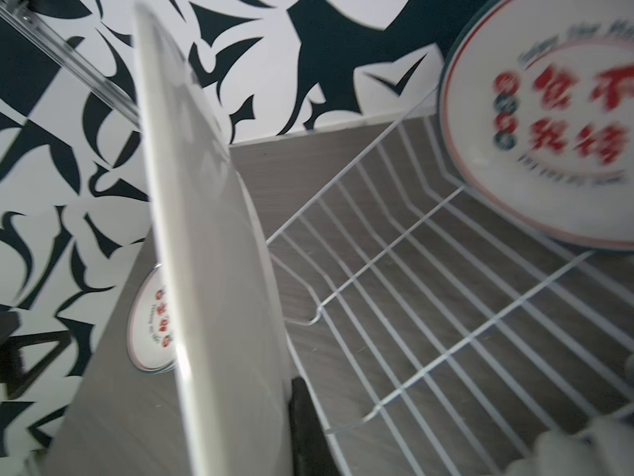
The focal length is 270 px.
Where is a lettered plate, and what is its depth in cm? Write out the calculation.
Position in the image: (149, 329)
Edges: (142, 284), (154, 372)
Size in pixels = √((154 - 142)² + (372 - 284)²) = 89 px
True size ≈ 16.5 cm
Distance from the camera = focal length × true size / size in pixels = 270 × 16.5 / 89 = 50.1 cm
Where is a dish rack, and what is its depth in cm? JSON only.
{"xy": [465, 329], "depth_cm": 26.3}
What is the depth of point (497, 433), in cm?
22.5
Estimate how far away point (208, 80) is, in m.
0.530
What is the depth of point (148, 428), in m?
0.439
